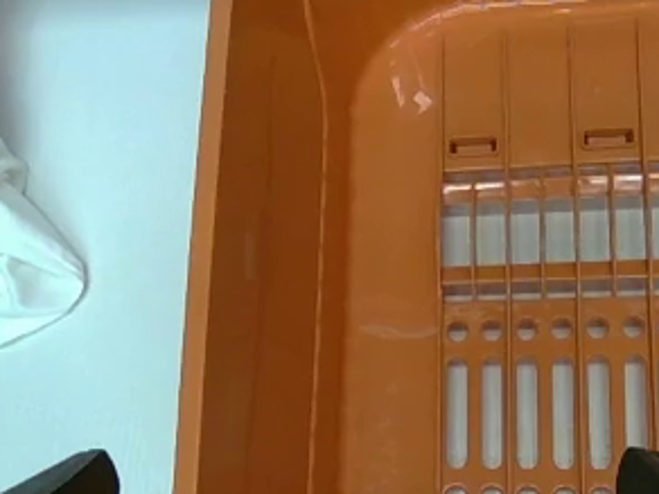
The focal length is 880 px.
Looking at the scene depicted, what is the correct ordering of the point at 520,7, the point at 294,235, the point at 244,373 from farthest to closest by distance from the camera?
the point at 520,7, the point at 294,235, the point at 244,373

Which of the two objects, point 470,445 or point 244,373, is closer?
point 244,373

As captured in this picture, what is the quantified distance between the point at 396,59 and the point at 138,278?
0.18 metres

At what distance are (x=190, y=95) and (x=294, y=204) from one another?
17.6cm

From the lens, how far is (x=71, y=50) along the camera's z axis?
544mm

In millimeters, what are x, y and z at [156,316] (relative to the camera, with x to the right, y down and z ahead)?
(-91, 38, 470)

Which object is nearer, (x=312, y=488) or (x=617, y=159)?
(x=312, y=488)

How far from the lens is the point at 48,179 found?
51.7 centimetres

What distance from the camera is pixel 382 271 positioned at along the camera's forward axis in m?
0.43

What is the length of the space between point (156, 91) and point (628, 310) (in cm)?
28.9

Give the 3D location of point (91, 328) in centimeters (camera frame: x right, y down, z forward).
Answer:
(-12.7, 4.4, 47.6)

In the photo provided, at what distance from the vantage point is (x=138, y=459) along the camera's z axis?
1.454ft

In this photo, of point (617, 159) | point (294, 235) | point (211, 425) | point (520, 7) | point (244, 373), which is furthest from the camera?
point (520, 7)

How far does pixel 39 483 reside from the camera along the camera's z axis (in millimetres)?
128

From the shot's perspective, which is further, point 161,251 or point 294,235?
point 161,251

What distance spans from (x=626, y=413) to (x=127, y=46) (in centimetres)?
34.8

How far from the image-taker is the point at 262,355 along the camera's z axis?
319 mm

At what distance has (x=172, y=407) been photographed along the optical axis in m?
0.45

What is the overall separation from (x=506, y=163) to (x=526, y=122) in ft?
0.07

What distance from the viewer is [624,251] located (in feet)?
1.33

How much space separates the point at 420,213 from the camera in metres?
0.43

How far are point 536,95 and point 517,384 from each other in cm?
14.4

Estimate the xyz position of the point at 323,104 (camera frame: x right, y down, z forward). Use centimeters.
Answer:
(-0.2, -6.3, 41.2)
